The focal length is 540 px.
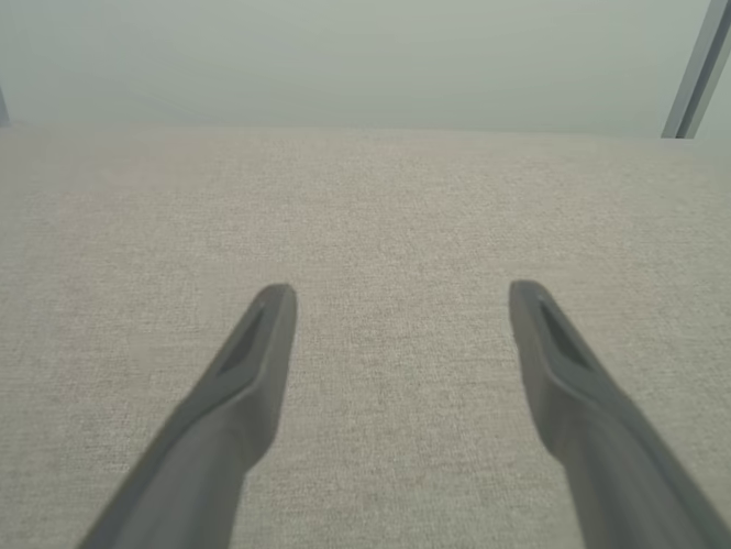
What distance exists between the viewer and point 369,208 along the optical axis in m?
0.330

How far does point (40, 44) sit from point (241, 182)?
43.8 centimetres

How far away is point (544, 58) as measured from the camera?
0.693m

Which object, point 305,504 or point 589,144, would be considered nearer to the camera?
point 305,504

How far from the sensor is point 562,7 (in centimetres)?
65.2

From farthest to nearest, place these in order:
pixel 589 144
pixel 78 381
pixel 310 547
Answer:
pixel 589 144 → pixel 78 381 → pixel 310 547

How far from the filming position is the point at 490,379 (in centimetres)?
23.0

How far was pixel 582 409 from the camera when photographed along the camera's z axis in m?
0.074

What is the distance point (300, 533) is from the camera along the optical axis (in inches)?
7.30

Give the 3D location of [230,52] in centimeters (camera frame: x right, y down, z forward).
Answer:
(-16.5, -26.8, 64.7)

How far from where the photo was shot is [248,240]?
29.9 centimetres

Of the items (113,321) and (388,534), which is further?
(113,321)

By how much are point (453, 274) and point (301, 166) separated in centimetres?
15.2

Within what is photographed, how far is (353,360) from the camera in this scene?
0.236 metres

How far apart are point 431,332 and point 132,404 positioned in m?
0.124

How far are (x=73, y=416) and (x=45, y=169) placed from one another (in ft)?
0.705

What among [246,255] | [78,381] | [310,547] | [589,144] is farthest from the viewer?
[589,144]

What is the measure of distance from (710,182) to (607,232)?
141 millimetres

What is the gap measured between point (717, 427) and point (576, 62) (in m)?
0.616

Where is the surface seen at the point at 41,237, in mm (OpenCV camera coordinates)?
(-173, -20, 299)

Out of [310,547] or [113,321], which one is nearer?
[310,547]

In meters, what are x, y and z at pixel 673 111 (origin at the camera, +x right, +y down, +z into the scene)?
(0.465, -0.244, 0.768)

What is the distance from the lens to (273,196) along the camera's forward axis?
1.112 ft
